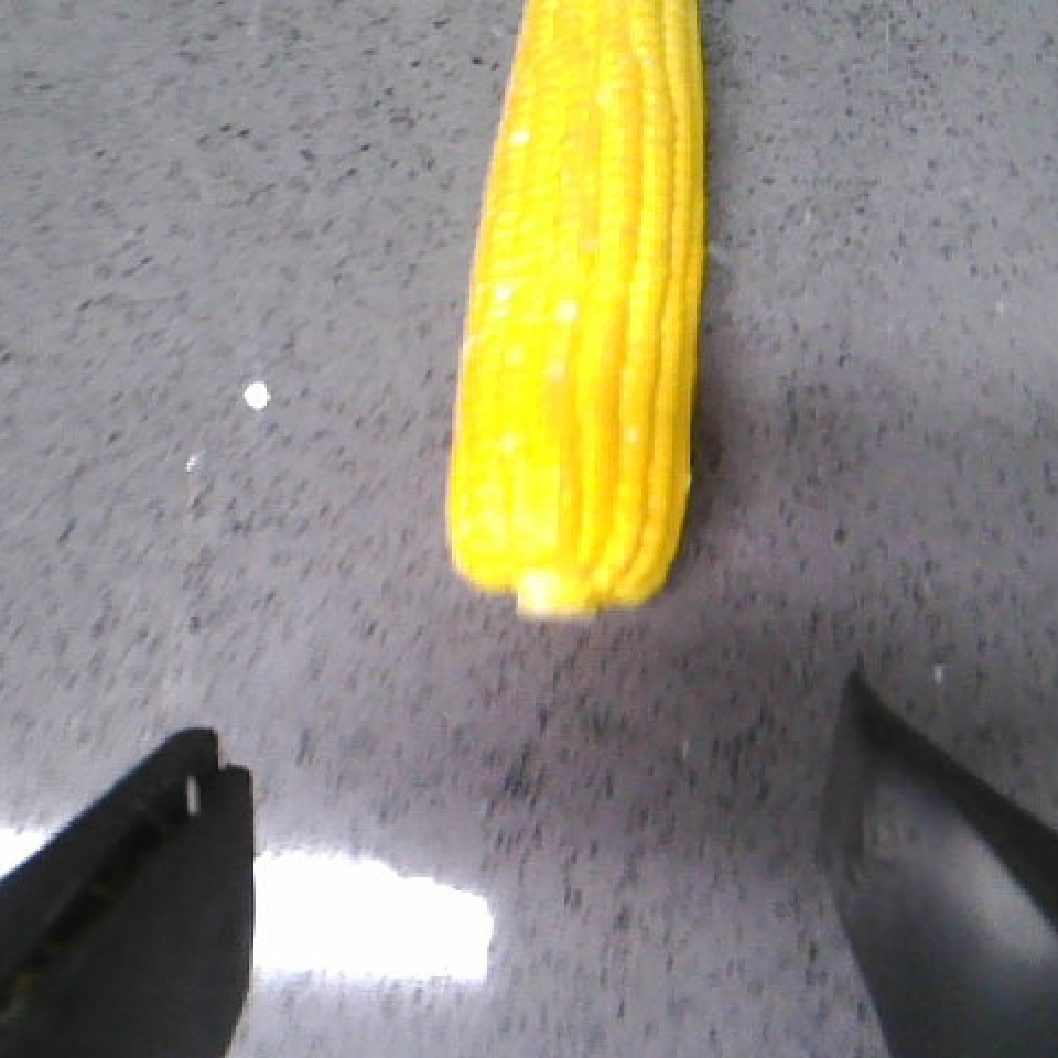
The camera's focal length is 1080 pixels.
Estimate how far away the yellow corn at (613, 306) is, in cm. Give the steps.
True size ≈ 4.9 cm
Edges: (470, 298), (696, 312)
Size in the image = √((696 − 470)² + (312 − 298)²) = 226 px
Depth = focal length × true size / size in the image = 1080 × 4.9 / 226 = 23.4 cm
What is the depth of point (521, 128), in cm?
23.9
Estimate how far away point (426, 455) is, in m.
0.263
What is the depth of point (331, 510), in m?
0.261
